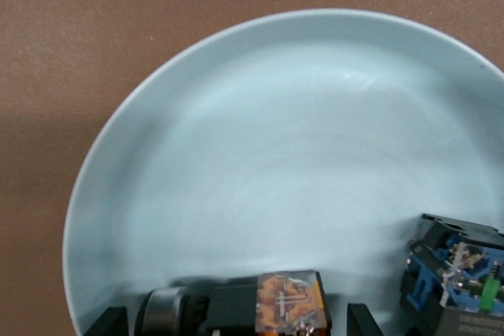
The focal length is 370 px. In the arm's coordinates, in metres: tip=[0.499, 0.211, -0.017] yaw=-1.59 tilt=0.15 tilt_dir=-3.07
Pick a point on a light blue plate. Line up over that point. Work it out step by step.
Light blue plate: pixel (293, 144)
Where the gripper would land: (239, 312)
Offset right in the image ≈ 0.024 m
Offset up in the image ≈ 0.076 m
Image right, in the arm's axes = (cos(yaw), sin(yaw)) = (cos(-1.59), sin(-1.59)) = (-0.019, -1.000)
Image up, in the arm's axes = (-sin(yaw), cos(yaw)) = (1.000, -0.019)
Move = offset right × image right + offset up × image up = 0.024 × (-0.019, -1.000) + 0.076 × (1.000, -0.019) = (0.076, -0.025) m
Target = tip + move = (0.499, 0.211) + (0.076, -0.025) = (0.575, 0.186) m
Distance to move = √(0.076² + (-0.025)²) = 0.080 m
Lined up before the move (within 0.02 m)? 0.080 ≥ 0.02, so no
